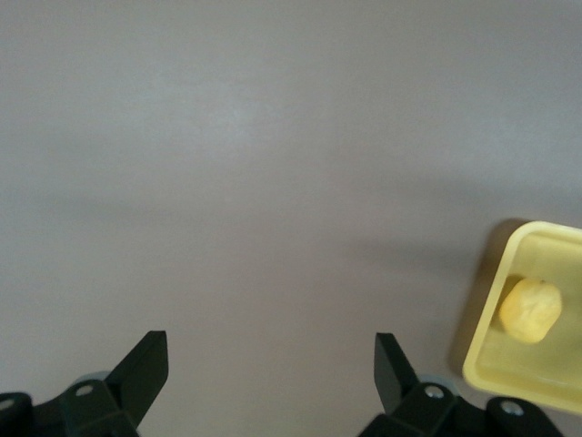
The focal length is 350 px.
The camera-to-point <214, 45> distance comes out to 49.4 cm.
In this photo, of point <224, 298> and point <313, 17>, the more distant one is point <224, 298>.
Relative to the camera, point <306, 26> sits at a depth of 47.4 cm.
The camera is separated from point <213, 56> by 49.7 cm.
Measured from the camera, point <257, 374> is 58.2 cm away.
